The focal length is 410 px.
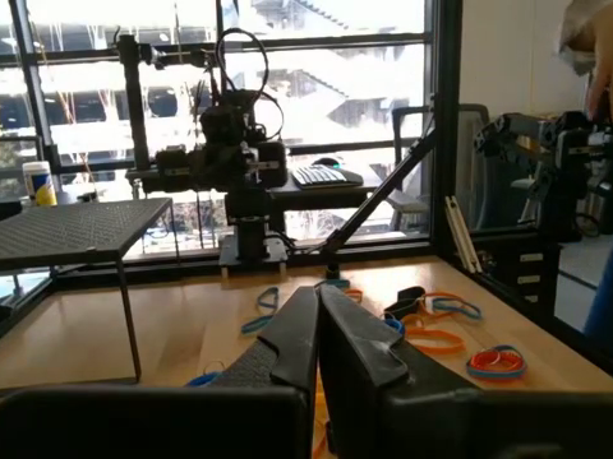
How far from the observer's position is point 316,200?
1210 millimetres

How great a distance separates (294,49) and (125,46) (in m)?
2.35

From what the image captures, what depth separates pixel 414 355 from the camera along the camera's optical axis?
2.72 inches

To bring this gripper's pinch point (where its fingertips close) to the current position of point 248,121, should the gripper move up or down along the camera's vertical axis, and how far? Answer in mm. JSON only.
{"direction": "up", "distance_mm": 189}

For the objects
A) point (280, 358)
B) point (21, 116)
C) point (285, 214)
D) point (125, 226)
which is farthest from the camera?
point (21, 116)

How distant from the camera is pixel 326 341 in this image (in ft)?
0.29

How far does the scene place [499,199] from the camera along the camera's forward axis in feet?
3.02

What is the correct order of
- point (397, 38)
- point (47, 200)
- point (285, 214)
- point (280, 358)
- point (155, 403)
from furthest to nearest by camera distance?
point (397, 38)
point (47, 200)
point (285, 214)
point (280, 358)
point (155, 403)

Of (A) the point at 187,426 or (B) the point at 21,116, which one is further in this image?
(B) the point at 21,116

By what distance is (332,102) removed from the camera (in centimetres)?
342.3

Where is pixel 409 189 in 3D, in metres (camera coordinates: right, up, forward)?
(0.199, 0.078, 0.825)

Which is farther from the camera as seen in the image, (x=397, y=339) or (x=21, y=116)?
(x=21, y=116)

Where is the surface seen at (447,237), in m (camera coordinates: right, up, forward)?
(0.265, -0.016, 0.803)

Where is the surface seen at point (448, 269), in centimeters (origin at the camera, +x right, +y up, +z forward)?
(24.7, -7.0, 74.1)

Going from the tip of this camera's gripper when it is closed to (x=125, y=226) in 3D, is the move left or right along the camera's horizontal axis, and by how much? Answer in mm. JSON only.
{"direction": "left", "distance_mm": 225}

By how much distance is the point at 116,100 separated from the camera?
3040 millimetres

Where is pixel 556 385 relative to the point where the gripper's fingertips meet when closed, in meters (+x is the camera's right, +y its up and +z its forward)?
(0.242, -0.133, 0.309)

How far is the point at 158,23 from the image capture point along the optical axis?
2.98m

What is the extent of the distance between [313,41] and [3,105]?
95.41 inches

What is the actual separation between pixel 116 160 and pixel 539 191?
9.947 ft

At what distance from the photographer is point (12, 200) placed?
190.5 centimetres

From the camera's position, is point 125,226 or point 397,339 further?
point 125,226

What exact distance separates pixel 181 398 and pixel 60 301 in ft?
2.44

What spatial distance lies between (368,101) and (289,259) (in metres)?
2.96

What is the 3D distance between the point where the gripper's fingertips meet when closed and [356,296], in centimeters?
54.1

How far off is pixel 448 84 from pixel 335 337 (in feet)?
2.43

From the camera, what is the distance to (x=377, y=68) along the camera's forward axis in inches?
134.34
